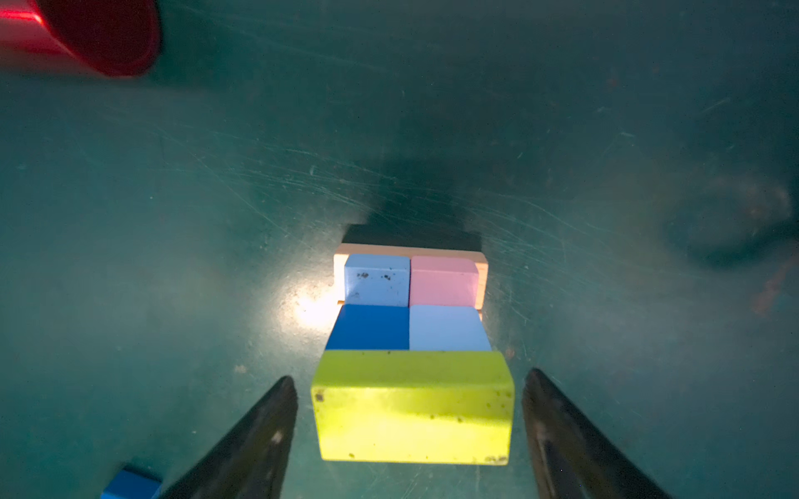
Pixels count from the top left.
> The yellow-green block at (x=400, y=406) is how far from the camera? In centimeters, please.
about 8.3 centimeters
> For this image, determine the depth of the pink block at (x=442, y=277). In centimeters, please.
about 12.1 centimeters
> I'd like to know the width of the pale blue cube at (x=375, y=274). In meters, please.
about 0.028 meters
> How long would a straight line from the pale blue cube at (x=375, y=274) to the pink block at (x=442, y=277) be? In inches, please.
about 1.1 inches
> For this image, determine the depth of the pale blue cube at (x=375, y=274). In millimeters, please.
about 121 millimeters
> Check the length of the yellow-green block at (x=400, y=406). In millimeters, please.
about 59 millimeters
